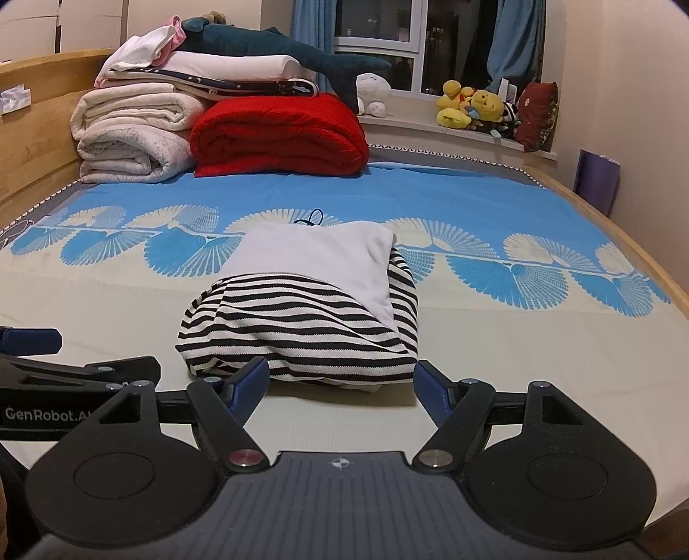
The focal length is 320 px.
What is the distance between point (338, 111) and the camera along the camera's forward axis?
94.0cm

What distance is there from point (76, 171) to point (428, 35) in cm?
223.8

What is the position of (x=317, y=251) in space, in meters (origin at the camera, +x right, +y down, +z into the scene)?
(-0.031, -0.048, 0.412)

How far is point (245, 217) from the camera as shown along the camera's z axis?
703 millimetres

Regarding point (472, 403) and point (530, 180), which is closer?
point (472, 403)

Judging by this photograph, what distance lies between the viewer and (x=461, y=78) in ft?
5.82

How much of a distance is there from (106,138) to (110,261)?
71.7 centimetres

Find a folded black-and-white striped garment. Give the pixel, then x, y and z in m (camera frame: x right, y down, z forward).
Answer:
[302,332], at (-0.038, 0.042, 0.309)

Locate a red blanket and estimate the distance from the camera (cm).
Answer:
(280, 134), 88.0 cm

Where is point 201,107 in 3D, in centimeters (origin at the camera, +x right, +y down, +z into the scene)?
(-48.8, -63.1, 91.1)

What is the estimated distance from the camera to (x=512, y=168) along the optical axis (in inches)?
51.76

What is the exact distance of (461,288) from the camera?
510mm

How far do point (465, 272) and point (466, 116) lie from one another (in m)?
1.13

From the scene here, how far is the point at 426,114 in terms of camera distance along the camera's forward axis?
1505mm

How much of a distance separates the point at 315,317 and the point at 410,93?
2.14 meters

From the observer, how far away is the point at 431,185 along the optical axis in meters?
0.97

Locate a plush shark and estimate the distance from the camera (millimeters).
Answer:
(284, 52), 899 millimeters

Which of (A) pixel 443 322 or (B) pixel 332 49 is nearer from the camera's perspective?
(A) pixel 443 322

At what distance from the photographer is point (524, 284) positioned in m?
0.53

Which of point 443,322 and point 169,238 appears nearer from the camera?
point 443,322
